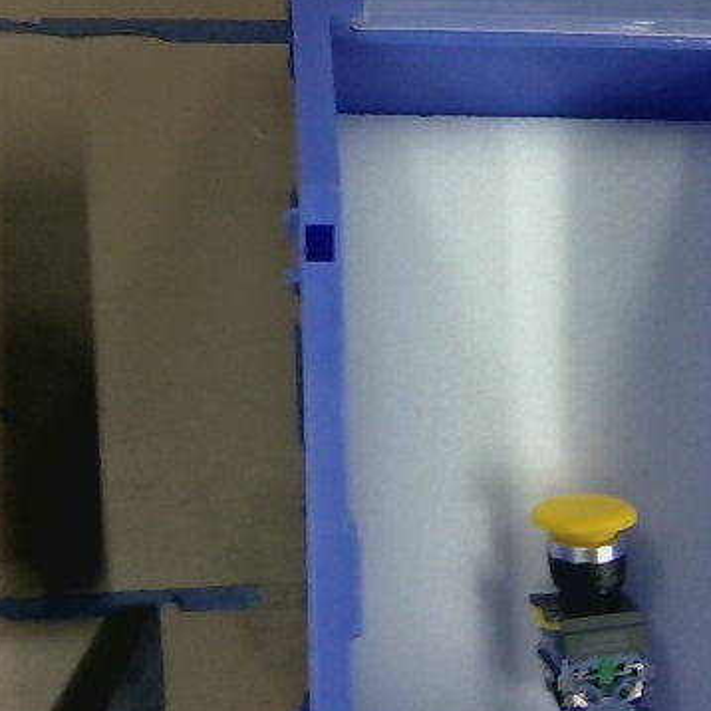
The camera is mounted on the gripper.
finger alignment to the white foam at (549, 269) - Right: 6.0 cm; up: 4.2 cm
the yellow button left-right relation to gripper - Right
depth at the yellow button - 34.3 cm
